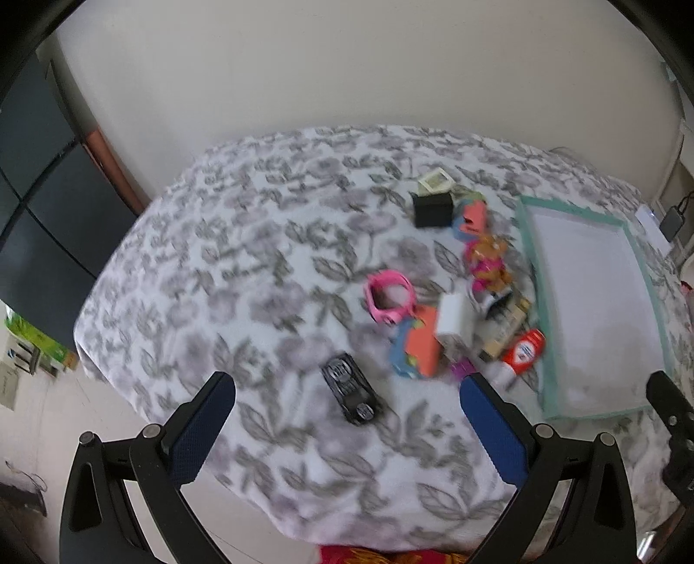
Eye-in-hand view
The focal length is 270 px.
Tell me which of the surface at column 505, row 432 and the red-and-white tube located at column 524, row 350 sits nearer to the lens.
surface at column 505, row 432
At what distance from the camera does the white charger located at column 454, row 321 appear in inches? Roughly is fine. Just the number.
9
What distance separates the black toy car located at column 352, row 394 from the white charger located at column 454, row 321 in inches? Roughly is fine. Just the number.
4
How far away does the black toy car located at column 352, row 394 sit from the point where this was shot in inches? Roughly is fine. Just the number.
9
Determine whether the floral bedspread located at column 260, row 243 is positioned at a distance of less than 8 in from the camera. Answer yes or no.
No.
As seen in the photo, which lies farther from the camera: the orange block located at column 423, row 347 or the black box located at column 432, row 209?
black box
